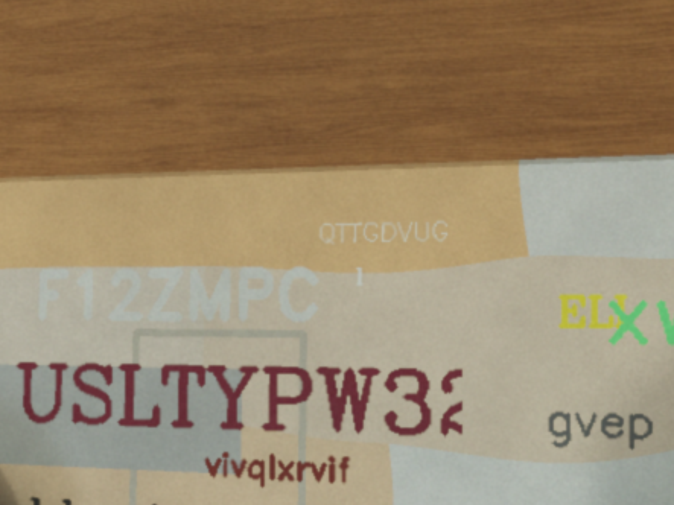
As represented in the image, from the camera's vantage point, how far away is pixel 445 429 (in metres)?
0.31

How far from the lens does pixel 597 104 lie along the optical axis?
3.752 feet

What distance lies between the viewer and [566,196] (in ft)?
1.00

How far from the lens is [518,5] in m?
1.18

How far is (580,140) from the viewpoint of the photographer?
1.15 metres

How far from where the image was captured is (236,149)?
125.8cm

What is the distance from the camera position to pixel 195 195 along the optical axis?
33.9 centimetres

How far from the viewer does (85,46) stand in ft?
4.35

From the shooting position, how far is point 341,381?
32.0 centimetres
